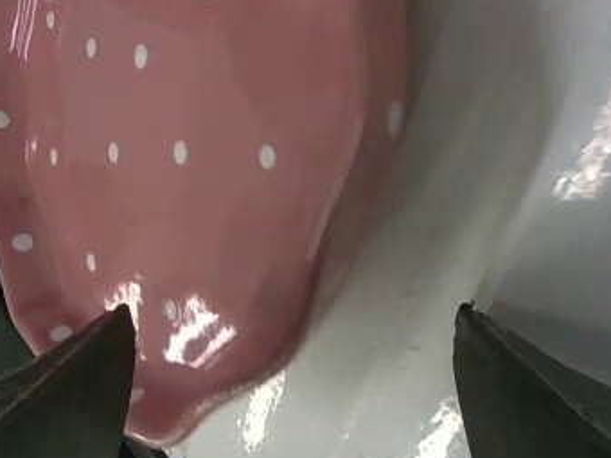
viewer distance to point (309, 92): 151 millimetres.
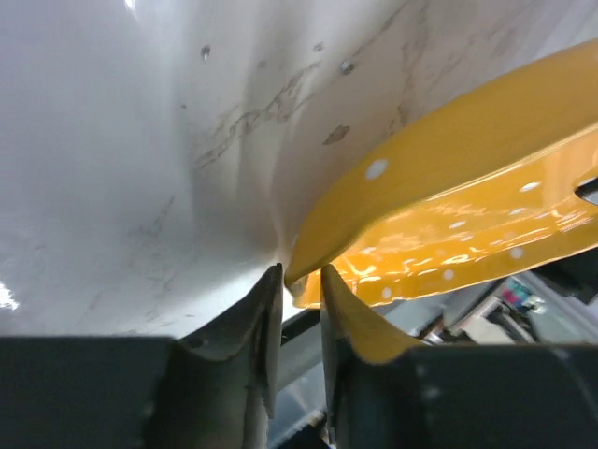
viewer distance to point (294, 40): 87 millimetres.
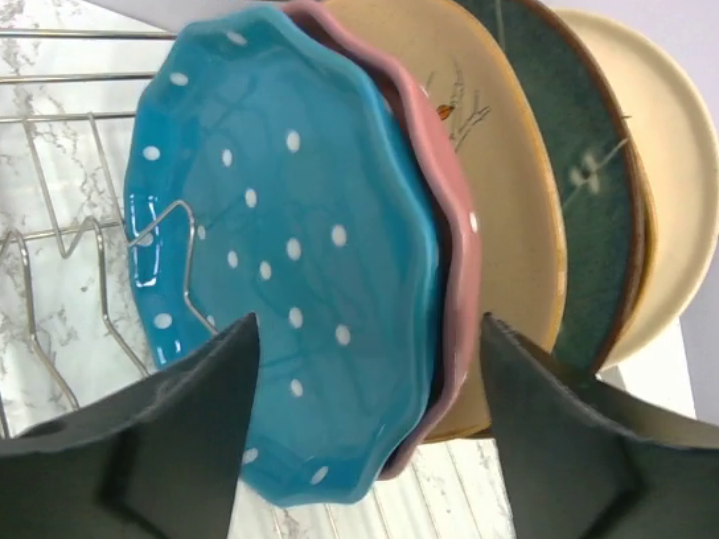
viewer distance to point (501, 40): 186 millimetres.
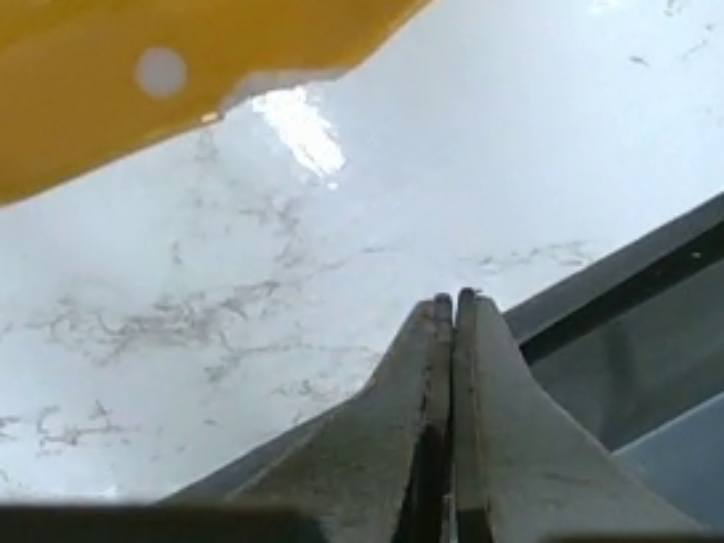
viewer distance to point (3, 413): 233 millimetres.
